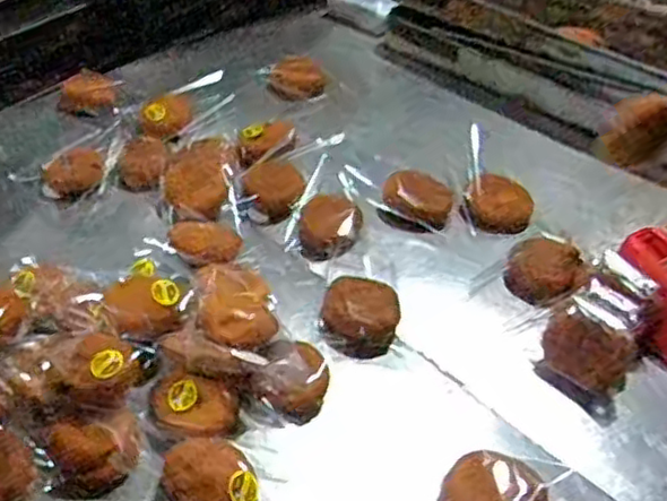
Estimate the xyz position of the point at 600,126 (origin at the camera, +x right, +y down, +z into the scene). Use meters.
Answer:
(0.431, -0.202, 1.358)

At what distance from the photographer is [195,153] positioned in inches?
43.69

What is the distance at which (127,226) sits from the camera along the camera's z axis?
1.036 metres

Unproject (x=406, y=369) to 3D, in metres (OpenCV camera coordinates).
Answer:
(0.083, 0.143, 0.911)

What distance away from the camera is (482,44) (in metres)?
1.423

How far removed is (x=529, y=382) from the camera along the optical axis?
3.062 ft

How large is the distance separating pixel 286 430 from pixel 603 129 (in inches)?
32.66

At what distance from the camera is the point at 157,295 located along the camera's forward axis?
835 millimetres

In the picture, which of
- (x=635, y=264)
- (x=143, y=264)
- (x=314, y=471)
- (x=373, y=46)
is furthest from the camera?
(x=373, y=46)

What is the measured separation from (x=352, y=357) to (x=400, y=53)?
79.7cm

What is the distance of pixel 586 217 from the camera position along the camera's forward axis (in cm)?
120.3

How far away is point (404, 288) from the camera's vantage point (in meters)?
1.048

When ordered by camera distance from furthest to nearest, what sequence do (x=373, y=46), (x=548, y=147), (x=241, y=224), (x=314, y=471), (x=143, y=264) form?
(x=373, y=46)
(x=548, y=147)
(x=241, y=224)
(x=143, y=264)
(x=314, y=471)

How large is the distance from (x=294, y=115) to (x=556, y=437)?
68.1cm

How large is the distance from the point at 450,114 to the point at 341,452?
2.262ft

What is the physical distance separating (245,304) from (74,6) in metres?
0.979

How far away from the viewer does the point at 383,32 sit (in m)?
1.518

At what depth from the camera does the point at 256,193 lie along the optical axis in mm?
1111

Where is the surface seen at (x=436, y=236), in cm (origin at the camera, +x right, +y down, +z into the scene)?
(13.7, -1.7, 107.5)

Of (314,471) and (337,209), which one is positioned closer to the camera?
(314,471)

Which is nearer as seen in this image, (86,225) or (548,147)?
(86,225)

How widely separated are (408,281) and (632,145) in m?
0.509

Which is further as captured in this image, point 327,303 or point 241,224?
point 241,224
